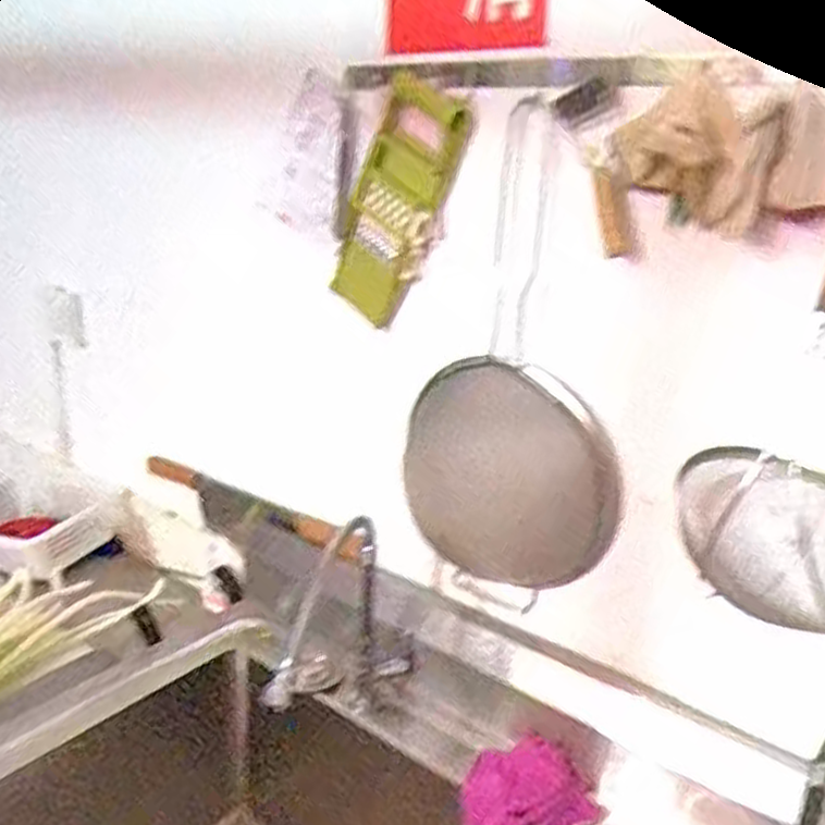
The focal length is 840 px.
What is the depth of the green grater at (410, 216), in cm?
93.9
